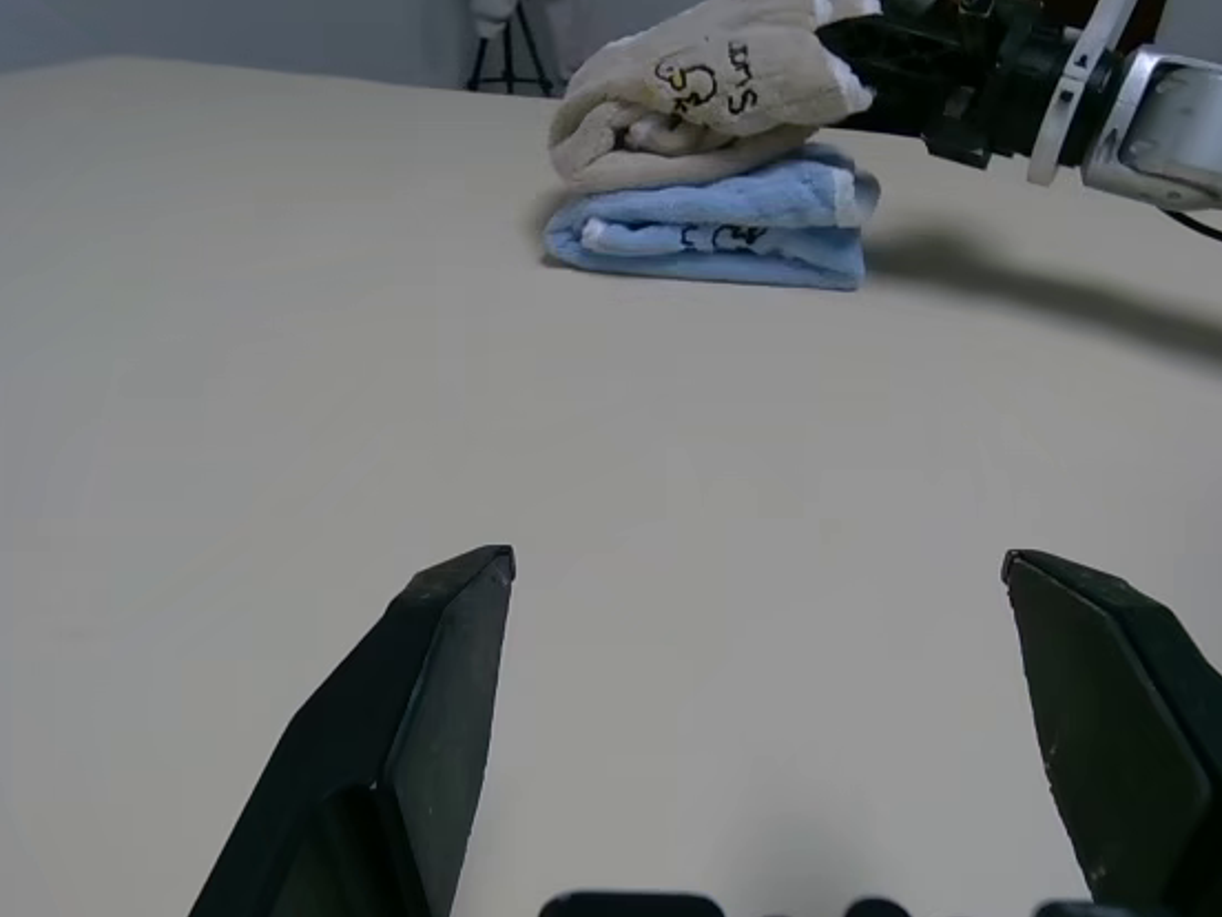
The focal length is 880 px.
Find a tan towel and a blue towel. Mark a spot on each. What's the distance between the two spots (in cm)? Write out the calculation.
Tan towel: at (694, 100), depth ≈ 42.1 cm
Blue towel: at (778, 222), depth ≈ 43.7 cm
Offset in the image plane ≈ 6.9 cm
Depth offset = 43.7 − 42.1 = 1.6 cm
Total distance = √(offset in the image plane² + depth offset²) = √(6.9² + 1.6²) = 7.1 cm
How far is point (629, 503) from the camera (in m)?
0.296
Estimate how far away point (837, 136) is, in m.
0.738
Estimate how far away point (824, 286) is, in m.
0.458
